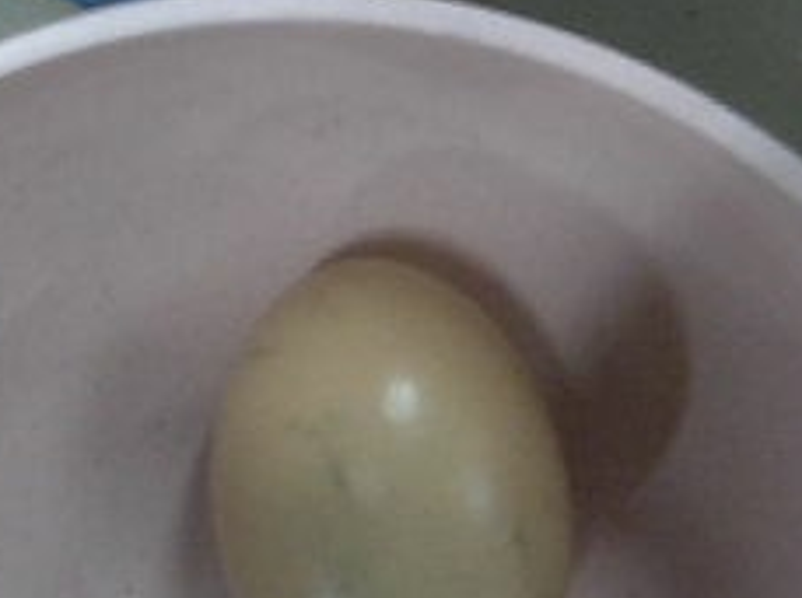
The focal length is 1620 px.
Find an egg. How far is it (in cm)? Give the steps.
Position in the image: (390, 494)
Edge pixels: (211, 501), (569, 501)
Span in pixels = 569 - 211 = 358 px
Actual span: about 4.1 cm
Depth = focal length * actual span / span in pixels = 1620 * 4.1 / 358 = 18.6 cm
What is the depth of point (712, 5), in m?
0.213
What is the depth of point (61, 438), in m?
0.212
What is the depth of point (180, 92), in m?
0.181
